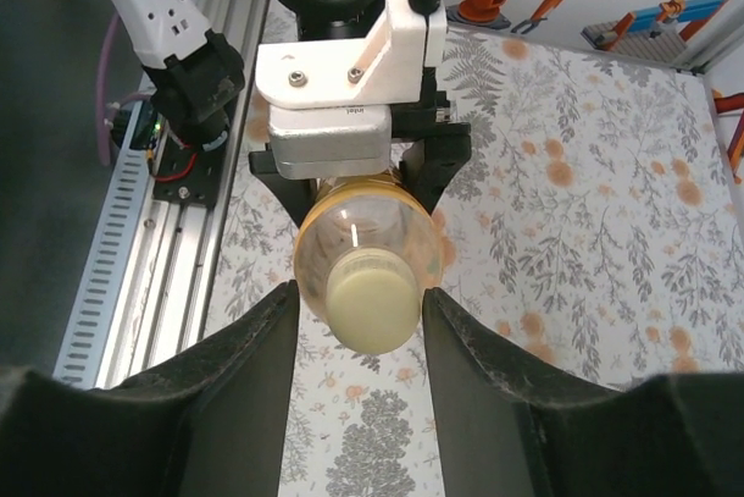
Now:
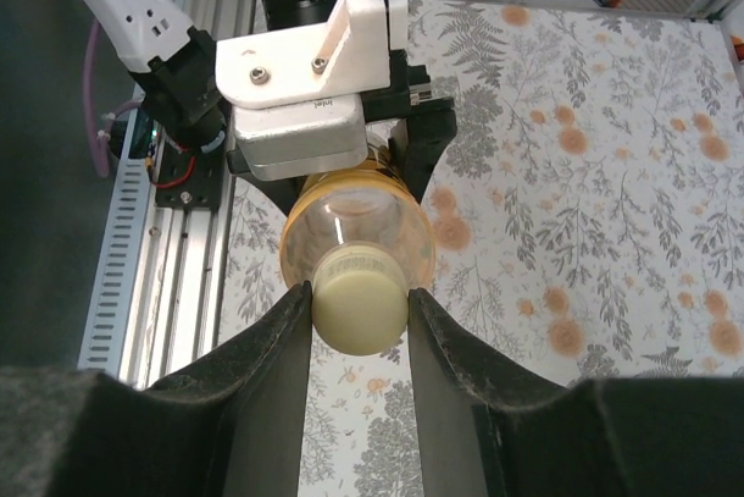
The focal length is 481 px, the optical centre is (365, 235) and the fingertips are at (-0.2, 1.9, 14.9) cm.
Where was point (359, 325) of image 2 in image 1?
[372, 323]
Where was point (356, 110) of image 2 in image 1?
[386, 119]
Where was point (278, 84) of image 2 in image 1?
[314, 89]
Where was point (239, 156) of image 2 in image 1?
[264, 154]
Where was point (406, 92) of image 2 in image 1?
[433, 108]
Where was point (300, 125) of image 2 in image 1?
[332, 127]
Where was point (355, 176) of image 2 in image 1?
[373, 185]
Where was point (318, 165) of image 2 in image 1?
[342, 169]
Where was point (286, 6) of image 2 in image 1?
[319, 23]
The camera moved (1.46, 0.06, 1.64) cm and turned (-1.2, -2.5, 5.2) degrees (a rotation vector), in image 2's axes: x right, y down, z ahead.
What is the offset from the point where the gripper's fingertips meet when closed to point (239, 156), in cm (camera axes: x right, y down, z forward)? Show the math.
Same point in image 1: (264, 154)
Lens distortion: small
Without the rotation = (264, 154) rotated by (1.2, 2.5, -5.2) degrees = (278, 153)
Parallax in x = 278 - 239 = 39 px
Pixels from centre = 278 - 365 = -87 px
Depth = (focal length * move right - pixels from centre * move ahead) / parallax = (481 * 1.46 - (-87) * 1.64) / 39 = (702.26 - (-142.68)) / 39 = 844.94 / 39 = 21.7 cm
Right of the camera = (x - centre x) * depth / focal length = (239 - 365) * 21.7 / 481 = -5.7 cm
Down from the camera = (y - centre y) * depth / focal length = (156 - 235) * 21.7 / 481 = -3.6 cm
From the fingertips = (right, down, depth) - fingertips = (-5.7, -3.6, 21.7) - (-0.2, 1.9, 14.9) = (-5.5, -5.5, 6.8) cm
Between the fingers? no
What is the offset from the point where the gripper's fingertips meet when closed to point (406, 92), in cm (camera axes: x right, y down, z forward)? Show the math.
Same point in image 1: (433, 108)
Lens distortion: small
Without the rotation = (433, 108) rotated by (1.2, 2.5, -5.2) degrees = (443, 90)
Parallax in x = 443 - 406 = 37 px
Pixels from centre = 443 - 365 = 78 px
Depth = (focal length * move right - pixels from centre * move ahead) / parallax = (481 * 1.46 - 78 * 1.64) / 37 = (702.26 - 127.92) / 37 = 574.34 / 37 = 15.5 cm
Right of the camera = (x - centre x) * depth / focal length = (406 - 365) * 15.5 / 481 = 1.3 cm
Down from the camera = (y - centre y) * depth / focal length = (92 - 235) * 15.5 / 481 = -4.6 cm
From the fingertips = (right, down, depth) - fingertips = (1.3, -4.6, 15.5) - (-0.2, 1.9, 14.9) = (1.5, -6.5, 0.6) cm
Between the fingers? no
